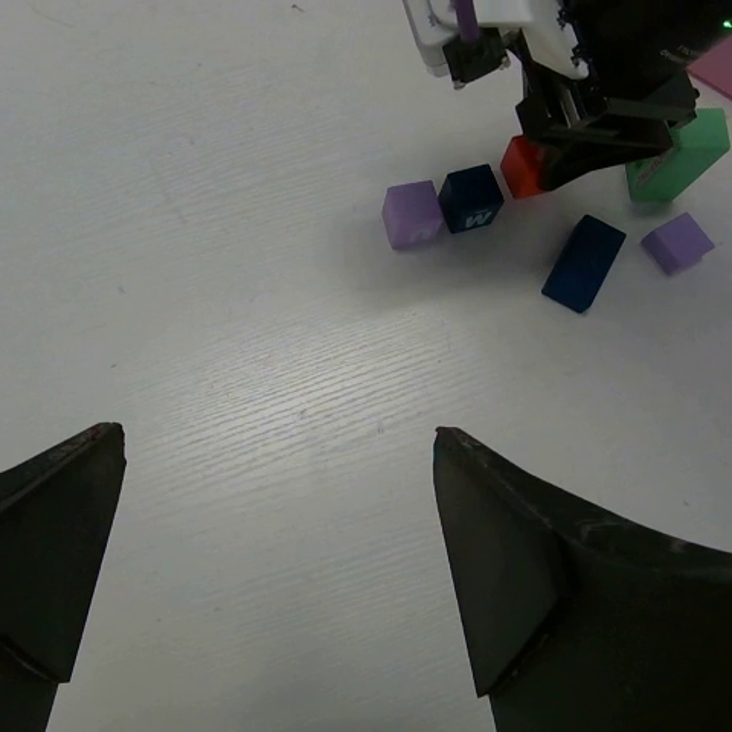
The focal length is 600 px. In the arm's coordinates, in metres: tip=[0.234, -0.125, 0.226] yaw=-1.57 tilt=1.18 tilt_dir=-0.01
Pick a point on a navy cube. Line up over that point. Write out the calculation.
Navy cube: at (471, 199)
Spot straight below the gripper: (280, 506)
Offset right in the picture ≈ 0.119 m
Offset up in the picture ≈ 0.188 m
Picture right, in the arm's axes = (cos(yaw), sin(yaw)) = (cos(-1.57), sin(-1.57)) = (0.001, -1.000)
Picture up, in the arm's axes = (-sin(yaw), cos(yaw)) = (1.000, 0.001)
Move = offset right × picture right + offset up × picture up = 0.119 × (0.001, -1.000) + 0.188 × (1.000, 0.001) = (0.188, -0.119) m
Target = tip + move = (0.234, -0.125) + (0.188, -0.119) = (0.422, -0.244) m
Length of the move = √(0.188² + (-0.119)²) = 0.222 m
Lined up to begin with (within 0.02 m)? 0.222 ≥ 0.02, so no
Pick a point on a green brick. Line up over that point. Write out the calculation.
Green brick: at (659, 179)
Spot straight below the gripper: (280, 506)
Offset right in the picture ≈ 0.243 m
Offset up in the picture ≈ 0.205 m
Picture right, in the arm's axes = (cos(yaw), sin(yaw)) = (cos(-1.57), sin(-1.57)) = (0.001, -1.000)
Picture up, in the arm's axes = (-sin(yaw), cos(yaw)) = (1.000, 0.001)
Move = offset right × picture right + offset up × picture up = 0.243 × (0.001, -1.000) + 0.205 × (1.000, 0.001) = (0.205, -0.243) m
Target = tip + move = (0.234, -0.125) + (0.205, -0.243) = (0.439, -0.368) m
Length of the move = √(0.205² + (-0.243)²) = 0.318 m
Lined up to begin with (within 0.02 m)? 0.318 ≥ 0.02, so no
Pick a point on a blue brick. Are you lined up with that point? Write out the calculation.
Blue brick: at (580, 270)
Spot straight below the gripper: (280, 506)
Offset right in the picture ≈ 0.192 m
Offset up in the picture ≈ 0.148 m
Picture right, in the arm's axes = (cos(yaw), sin(yaw)) = (cos(-1.57), sin(-1.57)) = (0.001, -1.000)
Picture up, in the arm's axes = (-sin(yaw), cos(yaw)) = (1.000, 0.001)
Move = offset right × picture right + offset up × picture up = 0.192 × (0.001, -1.000) + 0.148 × (1.000, 0.001) = (0.148, -0.192) m
Target = tip + move = (0.234, -0.125) + (0.148, -0.192) = (0.382, -0.317) m
Length of the move = √(0.148² + (-0.192)²) = 0.242 m
Lined up (within 0.02 m)? 0.242 ≥ 0.02, so no
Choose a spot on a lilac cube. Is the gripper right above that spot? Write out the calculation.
Lilac cube: at (410, 209)
Spot straight below the gripper: (280, 506)
Offset right in the picture ≈ 0.080 m
Offset up in the picture ≈ 0.180 m
Picture right, in the arm's axes = (cos(yaw), sin(yaw)) = (cos(-1.57), sin(-1.57)) = (0.001, -1.000)
Picture up, in the arm's axes = (-sin(yaw), cos(yaw)) = (1.000, 0.001)
Move = offset right × picture right + offset up × picture up = 0.080 × (0.001, -1.000) + 0.180 × (1.000, 0.001) = (0.180, -0.080) m
Target = tip + move = (0.234, -0.125) + (0.180, -0.080) = (0.414, -0.205) m
Length of the move = √(0.180² + (-0.080)²) = 0.197 m
Lined up (within 0.02 m)? 0.197 ≥ 0.02, so no
